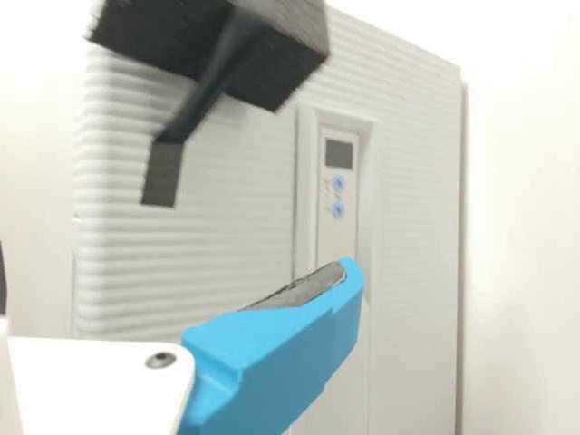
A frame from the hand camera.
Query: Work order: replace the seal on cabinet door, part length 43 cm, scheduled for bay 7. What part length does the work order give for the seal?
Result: The work order gives a part length of 43 cm.
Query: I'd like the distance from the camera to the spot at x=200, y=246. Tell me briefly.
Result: 19.1 cm or so.
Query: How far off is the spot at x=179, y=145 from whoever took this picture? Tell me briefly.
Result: Approximately 18.5 cm.
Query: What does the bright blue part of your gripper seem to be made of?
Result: It seems to be made of smooth, moulded or printed plastic.
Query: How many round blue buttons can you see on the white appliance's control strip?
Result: Two blue buttons
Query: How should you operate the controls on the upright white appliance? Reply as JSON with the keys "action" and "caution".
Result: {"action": "press one button gently with a single fingertip", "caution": "approach slowly and avoid hitting the display"}
